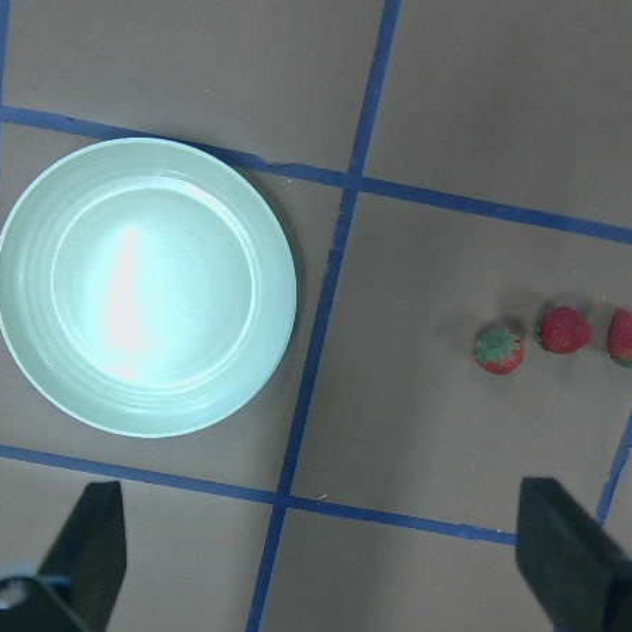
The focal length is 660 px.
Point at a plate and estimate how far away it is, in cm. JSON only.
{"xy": [143, 273], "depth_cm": 44.1}
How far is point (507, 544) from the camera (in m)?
0.498
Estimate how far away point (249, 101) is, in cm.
42.3
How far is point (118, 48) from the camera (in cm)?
41.5
